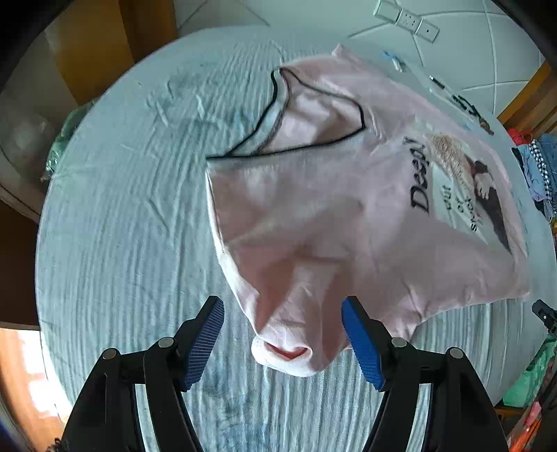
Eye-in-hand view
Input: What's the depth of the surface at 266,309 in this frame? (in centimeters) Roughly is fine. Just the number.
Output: 13
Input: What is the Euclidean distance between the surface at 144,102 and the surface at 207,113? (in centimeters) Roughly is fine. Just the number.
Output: 12
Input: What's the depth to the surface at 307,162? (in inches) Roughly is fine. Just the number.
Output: 8
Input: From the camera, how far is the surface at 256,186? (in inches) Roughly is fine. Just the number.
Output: 7
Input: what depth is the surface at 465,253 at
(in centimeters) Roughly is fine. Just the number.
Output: 19
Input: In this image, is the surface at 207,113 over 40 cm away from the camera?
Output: no
